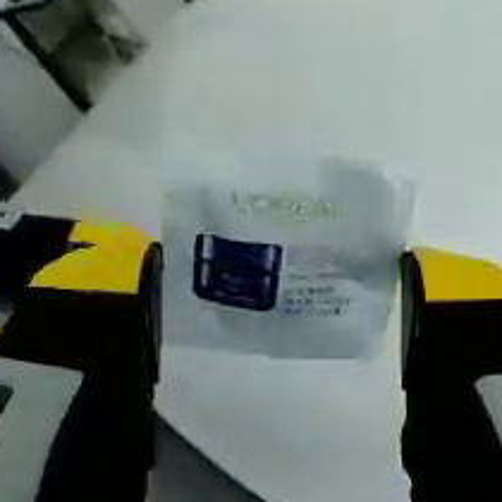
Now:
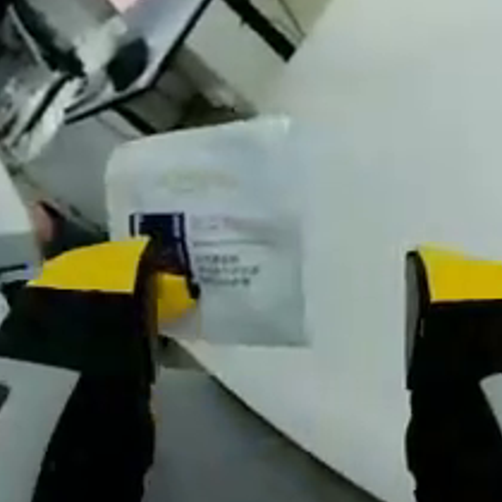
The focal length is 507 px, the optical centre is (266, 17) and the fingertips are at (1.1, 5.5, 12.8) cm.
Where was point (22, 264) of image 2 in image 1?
out of view
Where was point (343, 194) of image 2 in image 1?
[224, 147]
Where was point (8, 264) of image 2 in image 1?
out of view
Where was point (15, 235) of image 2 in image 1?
out of view
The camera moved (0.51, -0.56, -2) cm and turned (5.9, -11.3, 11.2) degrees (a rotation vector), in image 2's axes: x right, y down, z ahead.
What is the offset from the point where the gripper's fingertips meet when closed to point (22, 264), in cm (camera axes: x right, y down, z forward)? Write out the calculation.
Match in image 1: out of view, so can't triangulate
Depth ~ 19.7 cm
Right of the camera ~ -11.4 cm
Down from the camera ~ 11.5 cm
Offset = (right, down, depth) - fingertips = (-11.4, 11.5, 19.7) - (1.1, 5.5, 12.8) = (-12.5, 6.0, 6.9) cm
Between the fingers? no
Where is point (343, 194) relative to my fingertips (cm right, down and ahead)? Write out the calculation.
Match in image 1: (224, 147)
Lens distortion: too large to triangulate
Depth ~ 36.1 cm
Right of the camera ~ 5.7 cm
Down from the camera ~ 13.3 cm
Offset = (right, down, depth) - fingertips = (5.7, 13.3, 36.1) - (1.1, 5.5, 12.8) = (4.6, 7.8, 23.3) cm
Between the fingers? no
